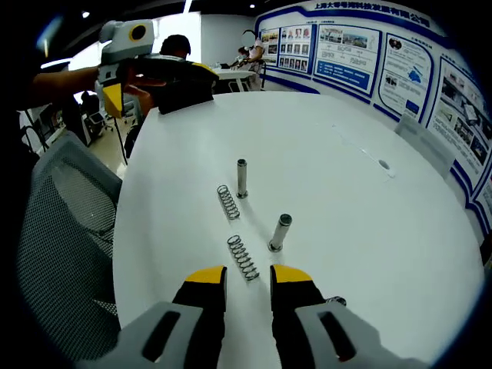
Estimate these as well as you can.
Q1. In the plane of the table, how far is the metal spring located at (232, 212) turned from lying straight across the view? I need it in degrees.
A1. 65 deg.

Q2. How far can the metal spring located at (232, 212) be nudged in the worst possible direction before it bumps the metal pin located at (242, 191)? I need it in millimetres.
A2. 9 millimetres.

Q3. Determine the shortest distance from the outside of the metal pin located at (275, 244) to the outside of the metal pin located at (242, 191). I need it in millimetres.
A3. 77 millimetres.

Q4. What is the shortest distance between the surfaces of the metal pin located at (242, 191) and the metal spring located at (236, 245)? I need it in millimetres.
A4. 61 millimetres.

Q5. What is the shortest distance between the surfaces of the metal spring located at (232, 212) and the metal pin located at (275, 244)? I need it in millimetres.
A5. 52 millimetres.

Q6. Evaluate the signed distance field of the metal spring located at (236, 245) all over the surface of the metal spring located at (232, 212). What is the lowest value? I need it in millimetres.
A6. 24 millimetres.

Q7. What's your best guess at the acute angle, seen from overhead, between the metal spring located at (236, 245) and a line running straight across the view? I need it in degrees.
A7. 64 deg.

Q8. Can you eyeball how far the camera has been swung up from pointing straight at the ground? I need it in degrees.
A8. 46 deg.

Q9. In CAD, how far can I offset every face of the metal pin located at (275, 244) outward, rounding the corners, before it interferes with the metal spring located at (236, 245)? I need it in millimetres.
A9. 25 millimetres.

